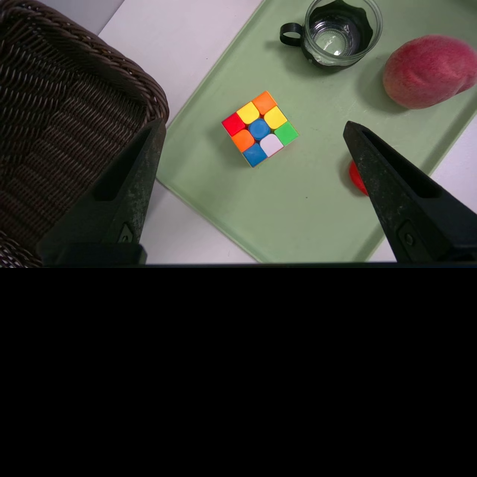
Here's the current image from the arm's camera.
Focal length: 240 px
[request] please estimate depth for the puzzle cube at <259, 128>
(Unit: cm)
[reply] about 23.3 cm
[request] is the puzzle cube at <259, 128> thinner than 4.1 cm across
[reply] nope
